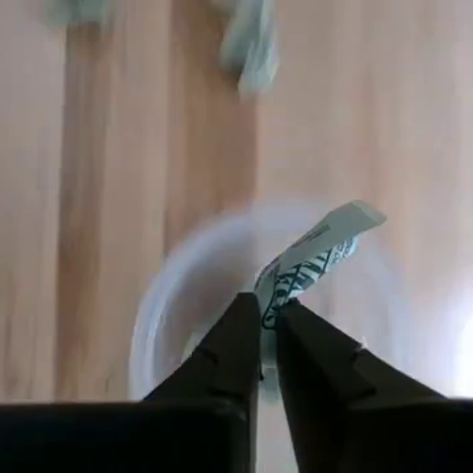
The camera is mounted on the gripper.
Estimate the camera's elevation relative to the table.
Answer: The camera is at 0.186 meters.
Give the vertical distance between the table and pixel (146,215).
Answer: Its height is 0.000 meters.
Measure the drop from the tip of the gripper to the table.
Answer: The drop is 0.087 meters.
